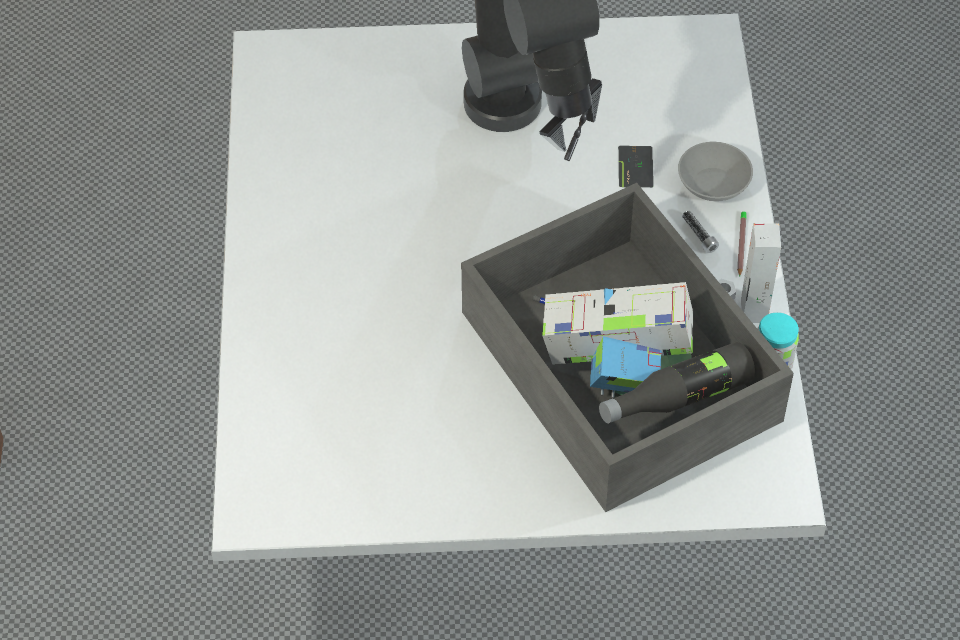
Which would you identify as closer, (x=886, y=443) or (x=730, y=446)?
(x=730, y=446)

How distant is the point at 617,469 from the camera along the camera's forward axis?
8.770 feet

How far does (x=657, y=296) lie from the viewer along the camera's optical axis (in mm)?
2790

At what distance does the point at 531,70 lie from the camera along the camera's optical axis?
3097 mm

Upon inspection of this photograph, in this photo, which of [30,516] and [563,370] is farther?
[30,516]

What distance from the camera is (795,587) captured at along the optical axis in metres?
3.62

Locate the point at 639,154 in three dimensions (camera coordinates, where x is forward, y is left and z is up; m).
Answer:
(3.141, -0.252, 0.261)

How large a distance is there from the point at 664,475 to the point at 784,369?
0.22 meters

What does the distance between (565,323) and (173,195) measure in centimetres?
161.3

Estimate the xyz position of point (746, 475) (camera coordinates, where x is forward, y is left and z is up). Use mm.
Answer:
(2783, -373, -218)

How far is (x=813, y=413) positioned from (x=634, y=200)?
1.05 metres

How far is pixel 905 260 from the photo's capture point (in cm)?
407.5

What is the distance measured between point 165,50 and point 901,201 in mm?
1650

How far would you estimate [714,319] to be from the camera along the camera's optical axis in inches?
113.09

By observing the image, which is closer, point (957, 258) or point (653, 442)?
point (653, 442)

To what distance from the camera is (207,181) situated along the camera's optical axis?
13.828 feet

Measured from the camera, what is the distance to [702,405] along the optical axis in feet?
9.35

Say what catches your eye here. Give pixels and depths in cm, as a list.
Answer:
- card (635, 166): 312.6 cm
- box (618, 320): 278.0 cm
